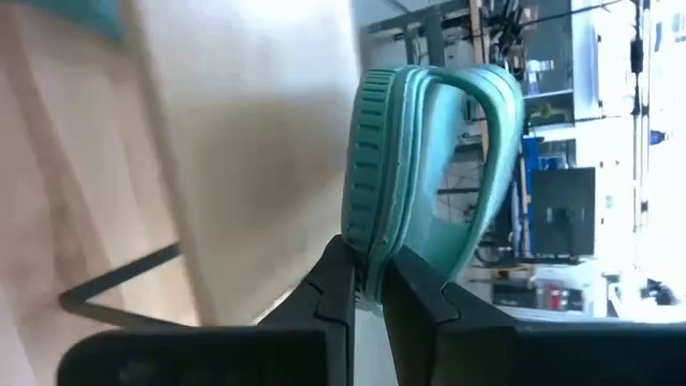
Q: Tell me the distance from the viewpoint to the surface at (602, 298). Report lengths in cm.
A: 414.1 cm
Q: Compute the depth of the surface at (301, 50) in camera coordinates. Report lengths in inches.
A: 8.9 in
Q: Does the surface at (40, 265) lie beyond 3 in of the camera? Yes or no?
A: yes
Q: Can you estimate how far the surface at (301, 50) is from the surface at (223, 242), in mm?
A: 134 mm
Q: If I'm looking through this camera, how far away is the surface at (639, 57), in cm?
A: 292.9 cm
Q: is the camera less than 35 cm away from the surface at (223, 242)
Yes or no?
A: yes
